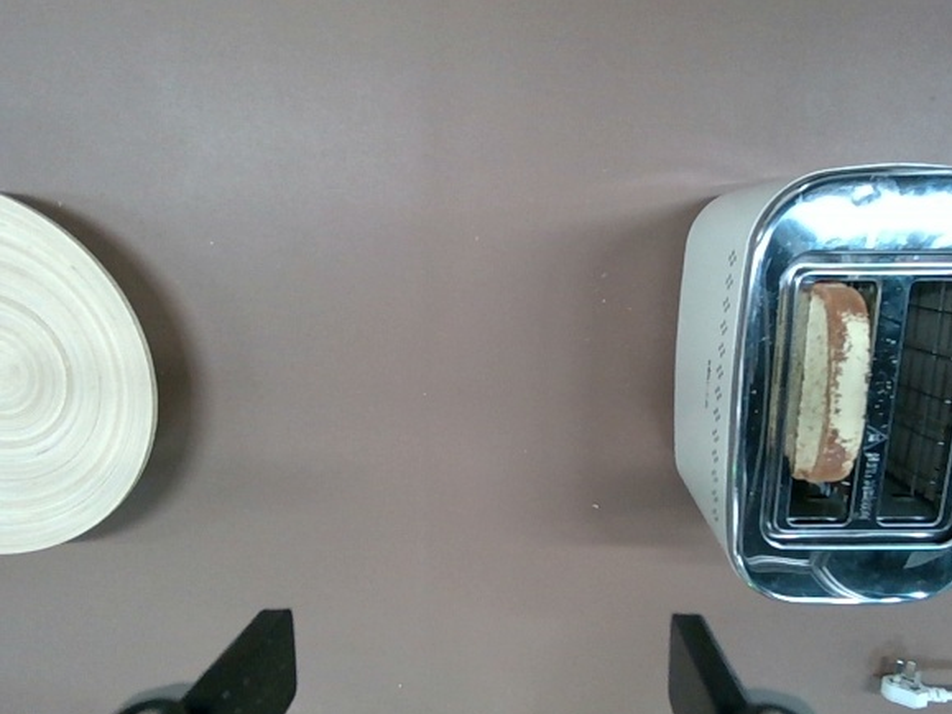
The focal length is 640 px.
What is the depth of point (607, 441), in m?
0.537
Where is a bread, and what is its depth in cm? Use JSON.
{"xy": [831, 382], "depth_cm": 33.7}
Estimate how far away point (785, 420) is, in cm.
34.9
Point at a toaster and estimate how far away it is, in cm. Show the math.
Pixel: (716, 377)
Edges: (863, 166), (863, 602)
Size in pixels = 602 - 166 = 436 px
Real size: about 24.6 cm
Depth = focal length * real size / size in pixels = 640 * 24.6 / 436 = 36.1 cm
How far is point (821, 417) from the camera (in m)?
0.344
